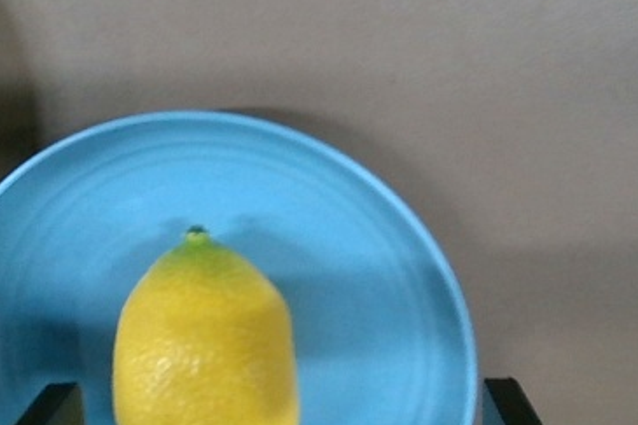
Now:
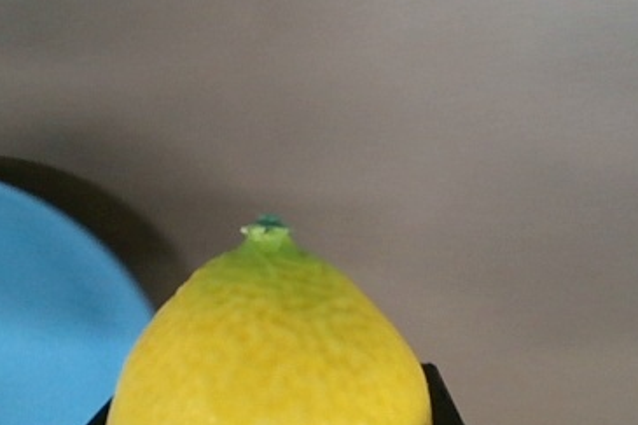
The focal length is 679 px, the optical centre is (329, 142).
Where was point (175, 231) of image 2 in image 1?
[458, 173]
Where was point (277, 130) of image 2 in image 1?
[568, 38]
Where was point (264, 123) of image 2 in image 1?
[553, 32]
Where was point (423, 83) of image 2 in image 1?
out of view
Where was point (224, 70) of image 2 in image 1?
out of view
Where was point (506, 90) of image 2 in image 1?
out of view
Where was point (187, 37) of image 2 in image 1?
out of view
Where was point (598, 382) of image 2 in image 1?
out of view
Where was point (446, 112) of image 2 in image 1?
out of view
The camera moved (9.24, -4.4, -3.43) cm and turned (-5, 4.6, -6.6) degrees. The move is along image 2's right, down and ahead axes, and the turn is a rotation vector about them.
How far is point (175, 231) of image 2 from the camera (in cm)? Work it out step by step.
In image 1: (458, 173)
Lens distortion: small
Corrected for the turn = (458, 173) rotated by (5, -4.6, 6.6) degrees = (401, 125)
Shift in x = 401 - 175 = 226 px
Pixels from centre = 401 - 329 = 72 px
Depth = (focal length * move right - pixels from centre * move ahead) / shift = (679 * 9.24 - 72 * (-3.43)) / 226 = (6273.96 - (-246.96)) / 226 = 6520.92 / 226 = 28.9 cm
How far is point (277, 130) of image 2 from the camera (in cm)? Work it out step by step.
In image 1: (568, 38)
Lens distortion: small
Corrected for the turn = (568, 38) rotated by (5, -4.6, 6.6) degrees = (525, 5)
Shift in x = 525 - 277 = 248 px
Pixels from centre = 525 - 329 = 196 px
Depth = (focal length * move right - pixels from centre * move ahead) / shift = (679 * 9.24 - 196 * (-3.43)) / 248 = (6273.96 - (-672.28)) / 248 = 6946.24 / 248 = 28.0 cm
